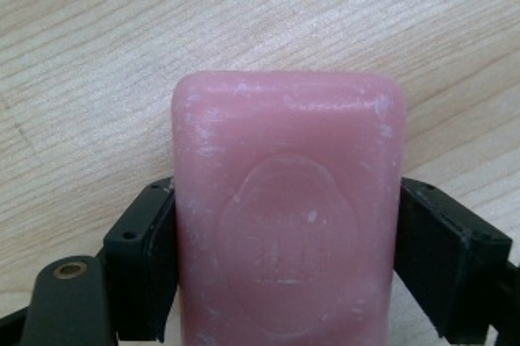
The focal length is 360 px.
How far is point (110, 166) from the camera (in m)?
0.11
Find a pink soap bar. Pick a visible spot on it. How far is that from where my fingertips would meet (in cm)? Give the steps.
Where the fingertips would meet: at (281, 220), depth ≈ 11.4 cm
Pink soap bar: at (287, 136), depth ≈ 7.3 cm
Forward = object depth - fingertip depth = 7.3 - 11.4 = -4.1 cm
Right of the fingertips ≈ -0.2 cm
Down from the fingertips ≈ -2.0 cm
Distance = √(forward² + right² + down²) = √((-4.1)² + (-0.2)² + (-2.0)²) = 4.6 cm
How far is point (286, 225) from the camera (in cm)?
7.6
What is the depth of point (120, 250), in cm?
6.9
